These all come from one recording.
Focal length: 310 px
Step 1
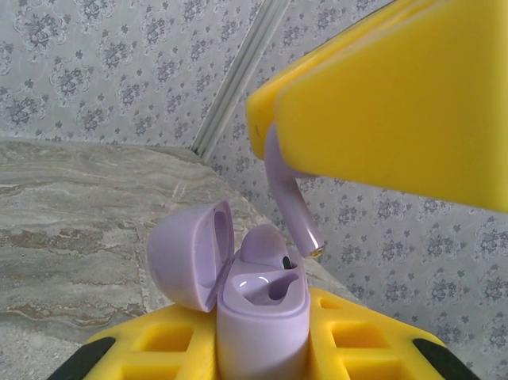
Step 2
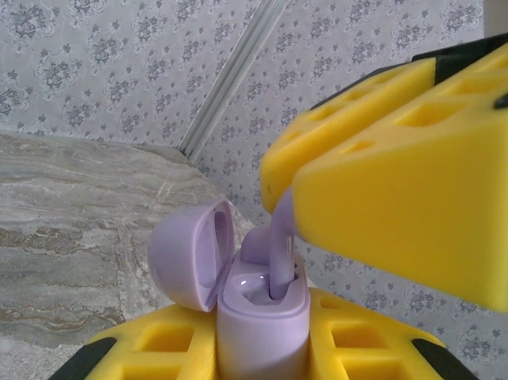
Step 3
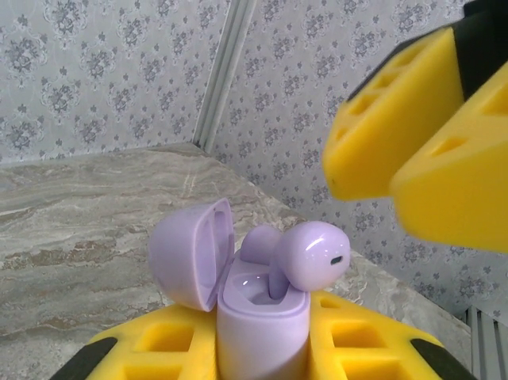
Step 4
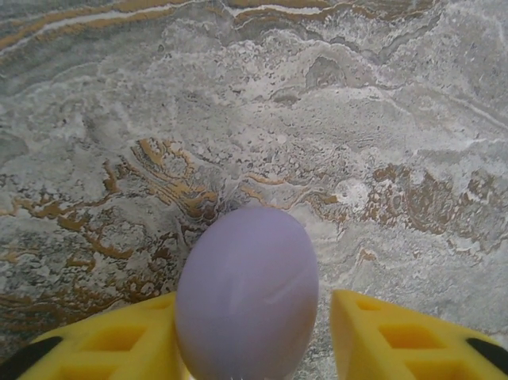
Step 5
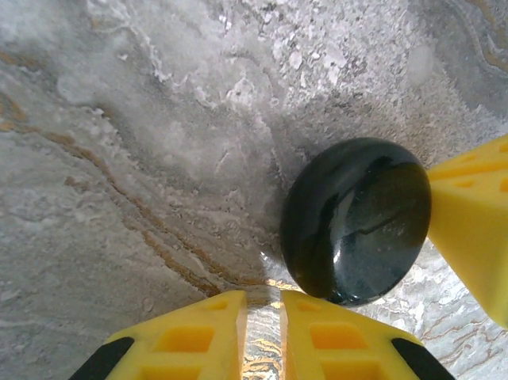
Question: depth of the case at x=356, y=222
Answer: About 7.6cm

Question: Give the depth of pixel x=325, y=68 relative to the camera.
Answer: About 8.5cm

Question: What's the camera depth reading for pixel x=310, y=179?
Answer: About 8.0cm

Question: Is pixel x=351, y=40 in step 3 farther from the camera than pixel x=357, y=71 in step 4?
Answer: Yes

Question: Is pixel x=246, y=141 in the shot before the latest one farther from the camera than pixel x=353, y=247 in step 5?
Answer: Yes

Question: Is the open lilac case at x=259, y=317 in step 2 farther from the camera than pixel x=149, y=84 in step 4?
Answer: No

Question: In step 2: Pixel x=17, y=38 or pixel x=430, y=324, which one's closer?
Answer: Pixel x=17, y=38

